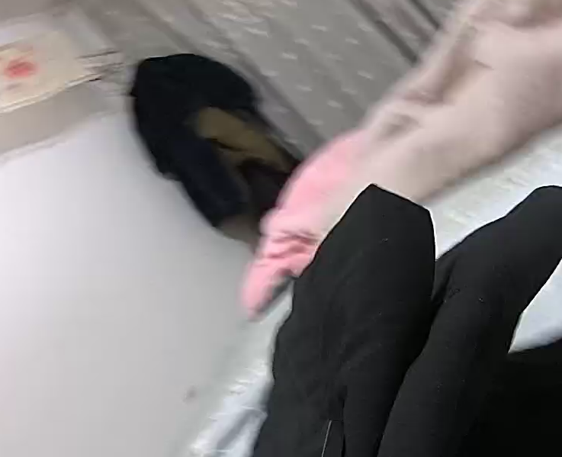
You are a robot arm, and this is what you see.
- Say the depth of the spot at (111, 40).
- 2.54 m.
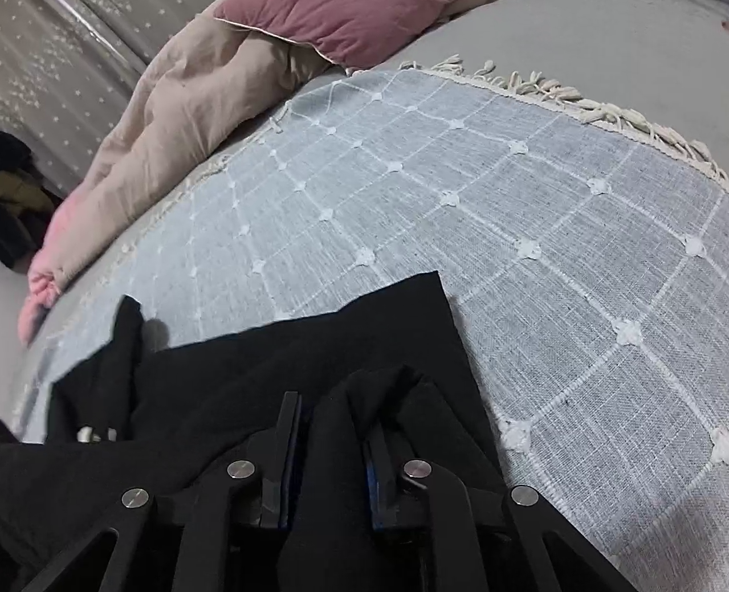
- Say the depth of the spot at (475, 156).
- 0.24 m.
